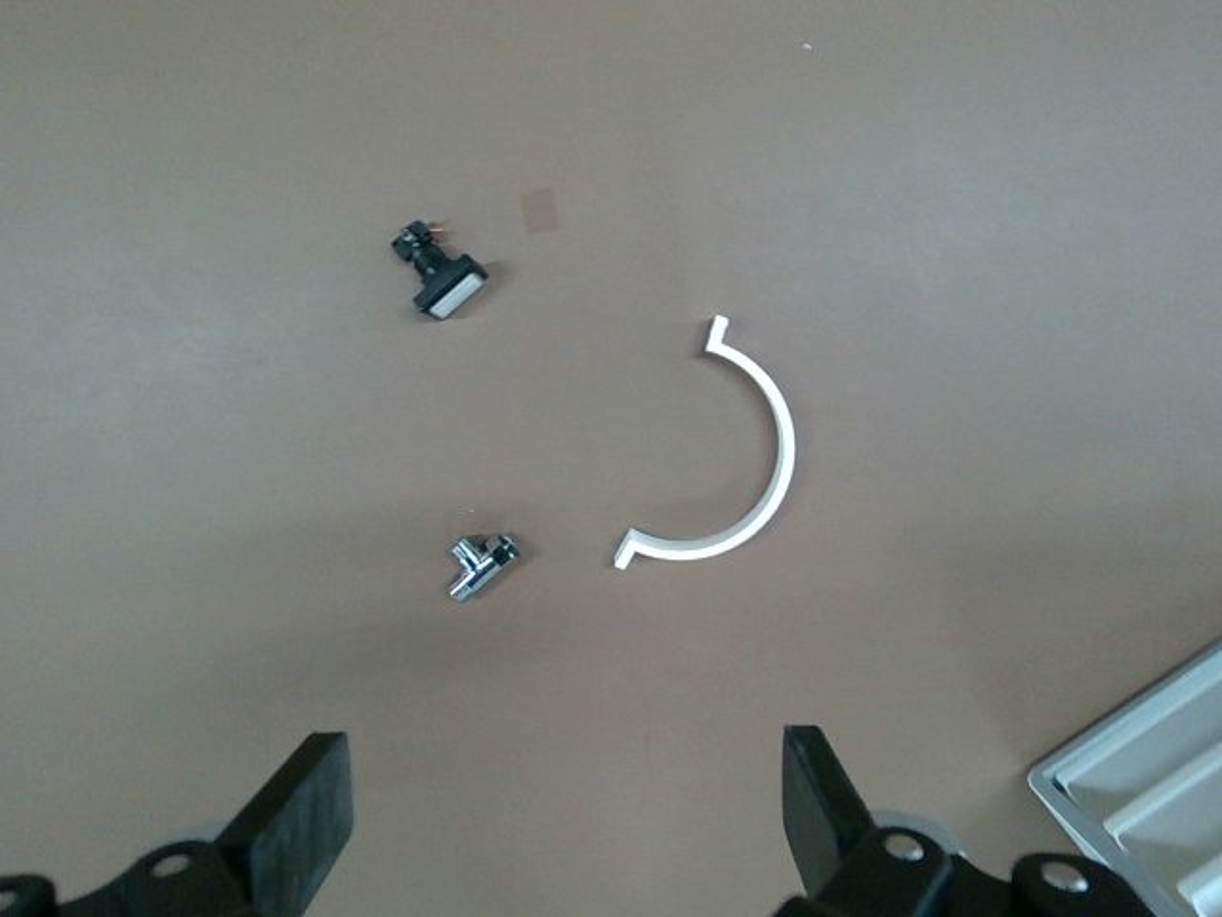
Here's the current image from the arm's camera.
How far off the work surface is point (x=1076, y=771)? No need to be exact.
It's 20 mm up.
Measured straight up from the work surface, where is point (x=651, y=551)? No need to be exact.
Its height is 18 mm.
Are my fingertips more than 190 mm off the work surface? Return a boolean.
true
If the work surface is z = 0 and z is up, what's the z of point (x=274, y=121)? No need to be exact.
Its height is 0 mm.
